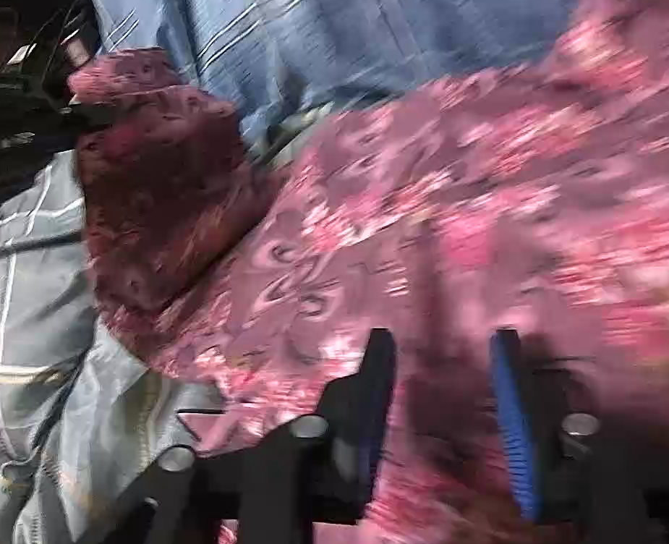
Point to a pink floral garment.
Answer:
(610, 194)

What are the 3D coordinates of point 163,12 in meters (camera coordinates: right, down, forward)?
(-0.198, -0.262, 0.392)

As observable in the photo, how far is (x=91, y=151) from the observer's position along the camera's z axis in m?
0.19

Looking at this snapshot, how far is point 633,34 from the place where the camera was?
5.89 inches

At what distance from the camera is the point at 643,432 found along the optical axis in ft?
0.26

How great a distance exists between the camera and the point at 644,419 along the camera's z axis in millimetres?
81

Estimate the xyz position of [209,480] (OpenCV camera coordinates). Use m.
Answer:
(-0.025, 0.039, 0.076)

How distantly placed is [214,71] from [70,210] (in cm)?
22.1

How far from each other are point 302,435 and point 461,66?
0.27 metres

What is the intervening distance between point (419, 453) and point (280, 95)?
345 millimetres

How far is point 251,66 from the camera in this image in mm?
370

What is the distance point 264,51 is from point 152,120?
0.569 ft

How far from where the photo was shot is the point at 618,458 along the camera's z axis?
61 millimetres

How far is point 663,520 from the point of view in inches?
2.16

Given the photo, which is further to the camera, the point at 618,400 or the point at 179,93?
the point at 179,93

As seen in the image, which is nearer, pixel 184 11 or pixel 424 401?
pixel 424 401

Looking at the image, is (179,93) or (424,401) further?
(179,93)

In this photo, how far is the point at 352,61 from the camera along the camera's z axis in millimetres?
314
